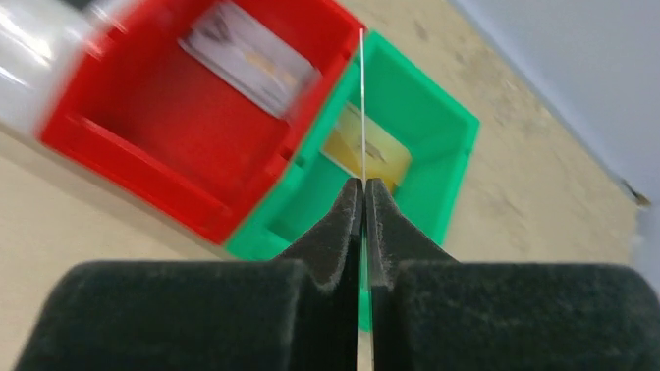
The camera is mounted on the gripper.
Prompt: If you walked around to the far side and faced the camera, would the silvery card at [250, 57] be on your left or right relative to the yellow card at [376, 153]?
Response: Right

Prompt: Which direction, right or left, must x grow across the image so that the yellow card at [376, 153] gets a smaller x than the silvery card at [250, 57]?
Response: Left

